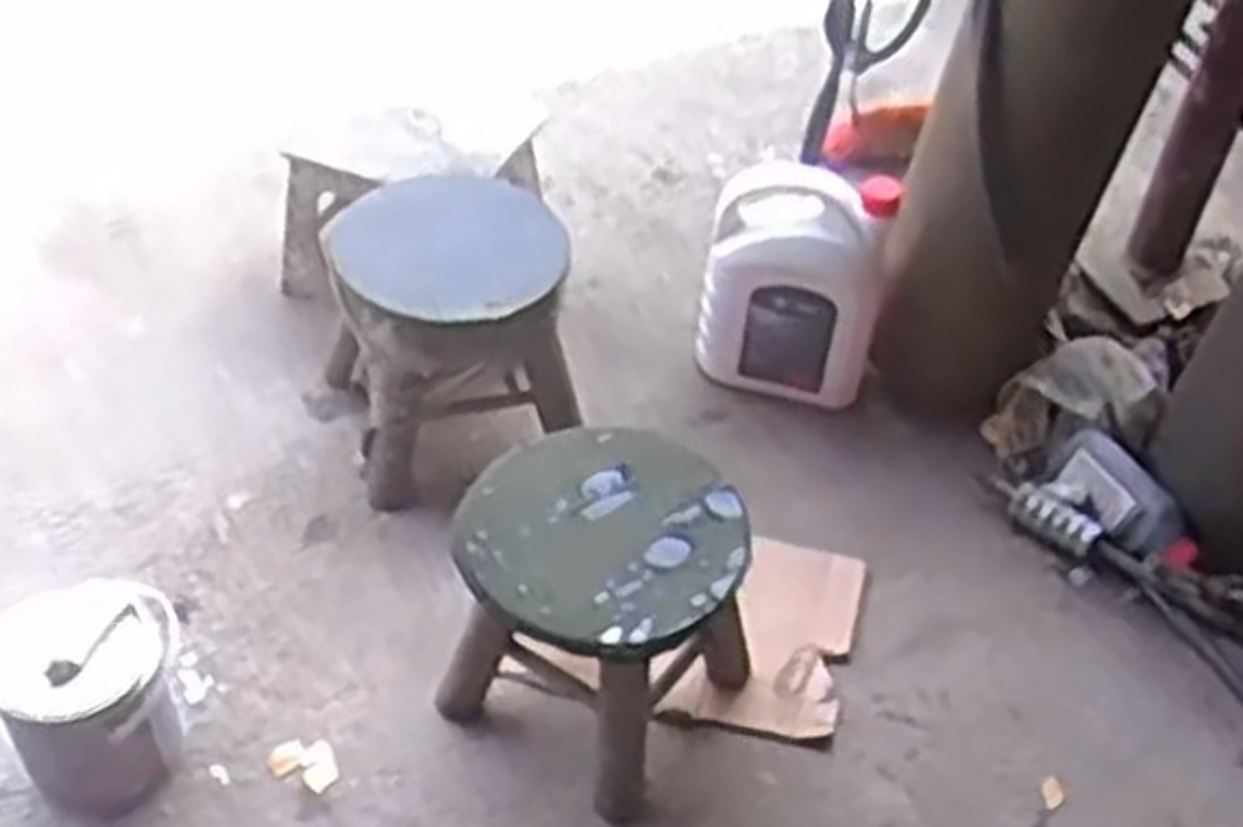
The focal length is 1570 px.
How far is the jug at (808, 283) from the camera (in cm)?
184.8
